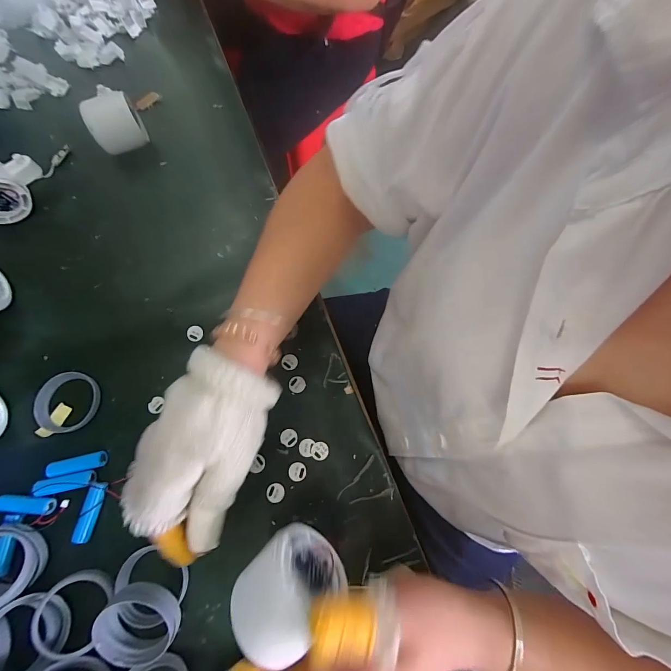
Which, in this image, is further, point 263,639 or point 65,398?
point 65,398

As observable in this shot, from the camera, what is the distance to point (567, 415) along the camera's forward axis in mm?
169

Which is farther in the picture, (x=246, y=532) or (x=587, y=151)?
(x=246, y=532)

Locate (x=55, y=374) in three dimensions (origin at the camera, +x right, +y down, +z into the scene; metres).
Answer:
(-0.289, 0.040, 0.342)

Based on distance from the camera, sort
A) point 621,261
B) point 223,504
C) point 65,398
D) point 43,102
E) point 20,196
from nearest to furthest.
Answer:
point 621,261
point 223,504
point 65,398
point 20,196
point 43,102

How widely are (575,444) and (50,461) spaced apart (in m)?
0.428

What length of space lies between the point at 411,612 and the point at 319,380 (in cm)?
19.8

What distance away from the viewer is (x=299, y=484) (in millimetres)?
314

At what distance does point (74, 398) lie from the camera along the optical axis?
33.9 centimetres

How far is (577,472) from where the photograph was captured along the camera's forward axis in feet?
0.540

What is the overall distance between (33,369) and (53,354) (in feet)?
0.075

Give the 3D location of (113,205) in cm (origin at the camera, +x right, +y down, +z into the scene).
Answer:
(-28.0, -16.4, 41.5)

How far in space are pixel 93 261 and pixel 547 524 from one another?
0.487 m

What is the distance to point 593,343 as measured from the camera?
6.24 inches

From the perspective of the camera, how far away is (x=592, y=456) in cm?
16.1

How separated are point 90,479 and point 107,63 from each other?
0.558 metres

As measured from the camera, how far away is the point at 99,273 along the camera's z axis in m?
0.382

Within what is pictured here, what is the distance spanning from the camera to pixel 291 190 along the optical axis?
301mm

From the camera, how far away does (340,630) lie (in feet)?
0.568

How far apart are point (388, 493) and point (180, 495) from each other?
181 millimetres

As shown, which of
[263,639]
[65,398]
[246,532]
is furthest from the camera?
[65,398]

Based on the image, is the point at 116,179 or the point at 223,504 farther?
the point at 116,179

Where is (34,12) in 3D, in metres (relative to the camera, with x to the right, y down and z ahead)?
(-0.447, -0.479, 0.491)
